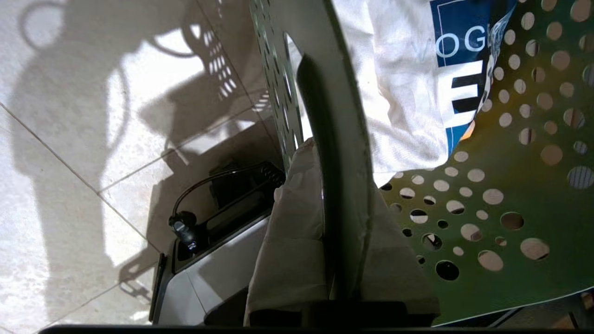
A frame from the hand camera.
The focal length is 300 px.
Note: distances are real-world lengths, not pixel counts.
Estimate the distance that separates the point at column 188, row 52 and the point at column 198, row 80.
0.050 metres.

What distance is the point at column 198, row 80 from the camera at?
0.554 metres.

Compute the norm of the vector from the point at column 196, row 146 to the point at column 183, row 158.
0.037 metres.

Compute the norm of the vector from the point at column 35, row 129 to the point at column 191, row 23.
0.311 metres.

